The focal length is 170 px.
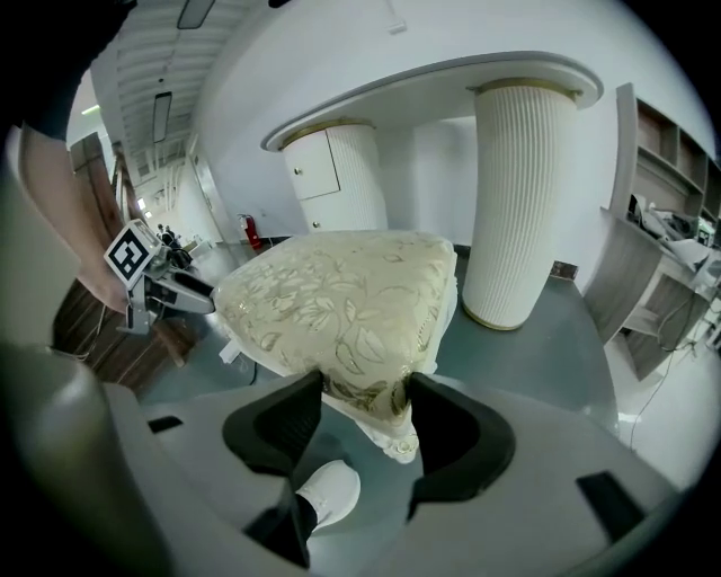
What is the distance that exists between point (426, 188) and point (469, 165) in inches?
8.87

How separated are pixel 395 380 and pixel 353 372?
0.100 feet

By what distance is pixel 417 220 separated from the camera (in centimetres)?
84.4

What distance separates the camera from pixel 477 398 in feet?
0.214

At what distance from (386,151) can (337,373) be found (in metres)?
0.943

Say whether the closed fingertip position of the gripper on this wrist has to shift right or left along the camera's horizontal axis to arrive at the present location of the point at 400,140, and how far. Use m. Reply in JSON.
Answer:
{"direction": "right", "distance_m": 0.186}

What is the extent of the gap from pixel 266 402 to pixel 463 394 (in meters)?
0.096

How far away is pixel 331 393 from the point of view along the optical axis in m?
0.115

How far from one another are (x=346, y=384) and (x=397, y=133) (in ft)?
3.119

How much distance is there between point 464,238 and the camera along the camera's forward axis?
2.521ft

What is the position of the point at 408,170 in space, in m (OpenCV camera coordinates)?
(0.223, -0.558, 0.715)

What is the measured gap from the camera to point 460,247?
815 millimetres

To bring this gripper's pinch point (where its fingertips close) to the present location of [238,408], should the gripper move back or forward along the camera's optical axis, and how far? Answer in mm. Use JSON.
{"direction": "back", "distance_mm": 51}

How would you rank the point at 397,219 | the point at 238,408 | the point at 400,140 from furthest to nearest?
the point at 397,219 → the point at 400,140 → the point at 238,408

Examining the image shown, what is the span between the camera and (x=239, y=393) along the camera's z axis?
68 millimetres

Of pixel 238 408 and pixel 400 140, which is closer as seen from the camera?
pixel 238 408

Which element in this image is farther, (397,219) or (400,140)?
(397,219)

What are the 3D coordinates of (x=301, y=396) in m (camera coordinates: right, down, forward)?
(-0.034, 0.062, 0.083)

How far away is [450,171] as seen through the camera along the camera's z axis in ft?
2.071

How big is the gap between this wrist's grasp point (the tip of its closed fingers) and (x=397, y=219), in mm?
914

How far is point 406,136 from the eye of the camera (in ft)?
2.038

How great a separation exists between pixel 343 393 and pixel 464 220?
0.890 metres

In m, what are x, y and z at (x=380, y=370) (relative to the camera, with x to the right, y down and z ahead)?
(0.013, 0.058, 0.110)

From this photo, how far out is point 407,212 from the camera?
84.7cm

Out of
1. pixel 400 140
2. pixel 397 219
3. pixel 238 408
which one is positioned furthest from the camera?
pixel 397 219
